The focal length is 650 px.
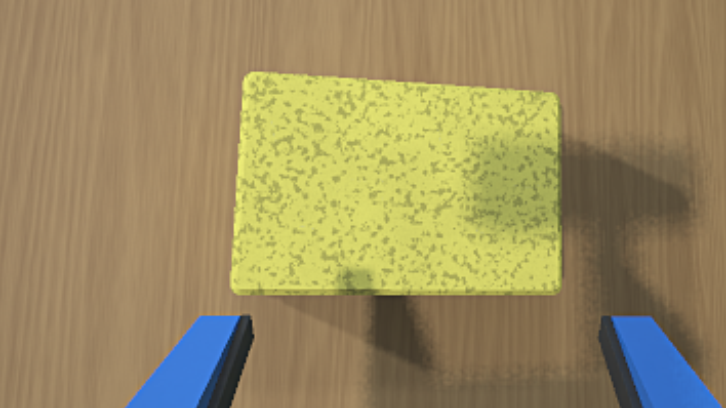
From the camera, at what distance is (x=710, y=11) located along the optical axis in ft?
0.893

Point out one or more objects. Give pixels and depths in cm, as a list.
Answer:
- sponge [396, 189]: 21.5 cm

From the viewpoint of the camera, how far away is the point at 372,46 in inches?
10.07

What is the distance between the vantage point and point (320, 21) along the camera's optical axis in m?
0.254

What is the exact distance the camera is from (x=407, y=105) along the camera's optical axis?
21.7cm

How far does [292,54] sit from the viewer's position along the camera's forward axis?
0.828 ft

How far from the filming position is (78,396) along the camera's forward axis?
241mm

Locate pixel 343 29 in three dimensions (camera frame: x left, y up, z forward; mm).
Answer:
(7, 69, 255)

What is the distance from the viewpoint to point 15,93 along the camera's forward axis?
0.242m

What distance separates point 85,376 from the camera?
241mm
